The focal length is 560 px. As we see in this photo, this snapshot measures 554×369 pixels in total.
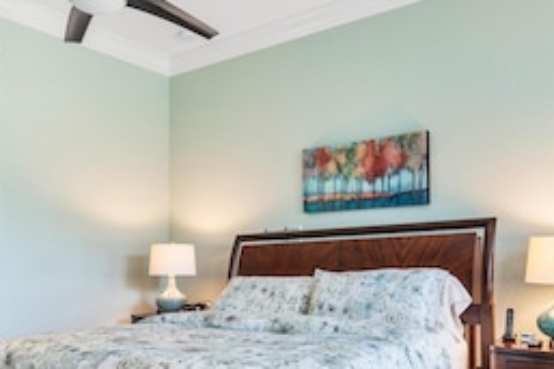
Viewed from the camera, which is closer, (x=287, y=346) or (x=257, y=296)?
(x=287, y=346)

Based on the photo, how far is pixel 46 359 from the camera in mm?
2315

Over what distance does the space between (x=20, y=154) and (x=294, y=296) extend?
2.35m

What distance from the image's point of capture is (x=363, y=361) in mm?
2143

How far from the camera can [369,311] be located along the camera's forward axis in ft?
10.3

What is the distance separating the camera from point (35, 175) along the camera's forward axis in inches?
170

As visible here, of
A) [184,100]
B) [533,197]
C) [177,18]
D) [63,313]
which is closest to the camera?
[177,18]

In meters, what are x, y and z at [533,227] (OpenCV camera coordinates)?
(1.54, 0.29, 3.40)

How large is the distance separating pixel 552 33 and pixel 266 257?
94.9 inches

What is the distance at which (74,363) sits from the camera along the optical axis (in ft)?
7.22

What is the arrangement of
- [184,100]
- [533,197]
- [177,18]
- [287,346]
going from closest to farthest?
1. [287,346]
2. [177,18]
3. [533,197]
4. [184,100]

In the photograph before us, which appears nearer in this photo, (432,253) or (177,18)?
(177,18)

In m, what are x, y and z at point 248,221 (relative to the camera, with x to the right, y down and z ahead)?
(-0.24, 0.35, 4.75)

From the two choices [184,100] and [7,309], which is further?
[184,100]

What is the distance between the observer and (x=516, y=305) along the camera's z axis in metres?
3.40

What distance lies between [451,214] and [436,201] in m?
0.14

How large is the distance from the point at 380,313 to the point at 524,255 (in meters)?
1.02

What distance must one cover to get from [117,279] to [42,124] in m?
1.40

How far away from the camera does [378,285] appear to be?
3.27 metres

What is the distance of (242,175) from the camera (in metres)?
4.86

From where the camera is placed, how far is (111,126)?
4914mm

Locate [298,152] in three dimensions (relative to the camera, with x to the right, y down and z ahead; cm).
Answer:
(17, -22, 456)

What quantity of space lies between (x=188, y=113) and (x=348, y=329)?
9.91 feet
